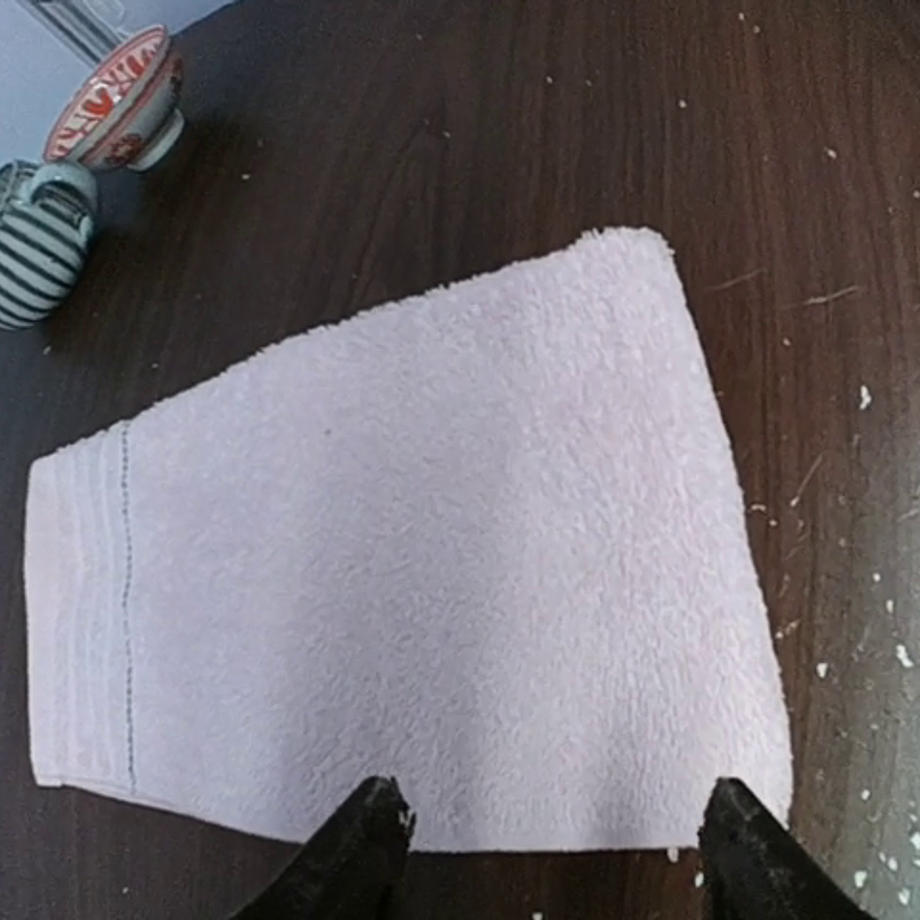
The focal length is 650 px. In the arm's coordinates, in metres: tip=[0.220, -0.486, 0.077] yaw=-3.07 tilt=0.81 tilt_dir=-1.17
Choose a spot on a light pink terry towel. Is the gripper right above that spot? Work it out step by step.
Light pink terry towel: pixel (432, 547)
Spot straight below the gripper: (633, 769)
Gap right in the picture ≈ -0.058 m
Gap up in the picture ≈ 0.061 m
Picture right, in the arm's axes = (cos(yaw), sin(yaw)) = (cos(-3.07), sin(-3.07)) = (-0.997, -0.072)
Picture up, in the arm's axes = (-sin(yaw), cos(yaw)) = (0.072, -0.997)
Move = gap right · picture right + gap up · picture up = -0.058 · (-0.997, -0.072) + 0.061 · (0.072, -0.997) = (0.062, -0.057) m
New position = tip + move = (0.220, -0.486) + (0.062, -0.057) = (0.282, -0.543) m
Length of the move = √(0.062² + (-0.057)²) = 0.084 m
Lined up (within 0.02 m)? 0.084 ≥ 0.02, so no
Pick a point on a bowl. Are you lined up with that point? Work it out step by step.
Bowl: pixel (119, 123)
Spot straight below the gripper: (633, 769)
Gap right in the picture ≈ -0.256 m
Gap up in the picture ≈ 0.294 m
Picture right, in the arm's axes = (cos(yaw), sin(yaw)) = (cos(-3.07), sin(-3.07)) = (-0.997, -0.072)
Picture up, in the arm's axes = (-sin(yaw), cos(yaw)) = (0.072, -0.997)
Move = gap right · picture right + gap up · picture up = -0.256 · (-0.997, -0.072) + 0.294 · (0.072, -0.997) = (0.276, -0.275) m
New position = tip + move = (0.220, -0.486) + (0.276, -0.275) = (0.496, -0.761) m
Length of the move = √(0.276² + (-0.275)²) = 0.390 m
Lined up (within 0.02 m)? 0.390 ≥ 0.02, so no
